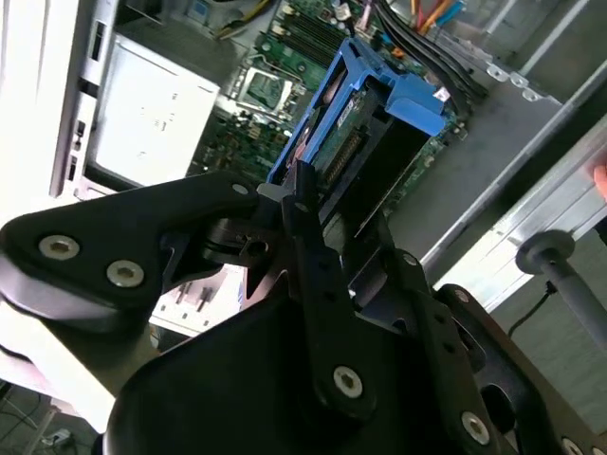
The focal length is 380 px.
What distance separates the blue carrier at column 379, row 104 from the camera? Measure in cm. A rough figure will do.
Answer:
12 centimetres.
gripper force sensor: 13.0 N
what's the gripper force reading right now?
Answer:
13.0 N
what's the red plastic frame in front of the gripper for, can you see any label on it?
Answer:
It's blue, not red; no readable label.
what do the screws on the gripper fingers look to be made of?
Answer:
They look like silvery metal.
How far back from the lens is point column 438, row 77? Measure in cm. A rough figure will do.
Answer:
34 centimetres.
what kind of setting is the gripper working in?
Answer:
It's working over an open metal computer or server chassis with circuit boards and cables inside.
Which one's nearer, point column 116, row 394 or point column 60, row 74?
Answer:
Point column 116, row 394.
